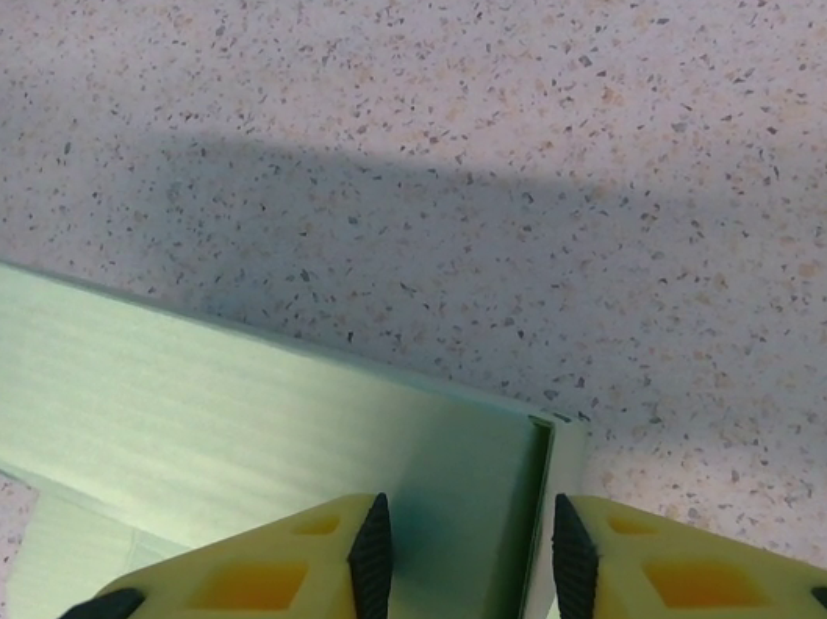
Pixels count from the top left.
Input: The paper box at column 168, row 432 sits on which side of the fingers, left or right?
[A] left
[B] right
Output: A
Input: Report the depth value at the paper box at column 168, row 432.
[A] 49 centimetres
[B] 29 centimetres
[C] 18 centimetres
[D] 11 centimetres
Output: D
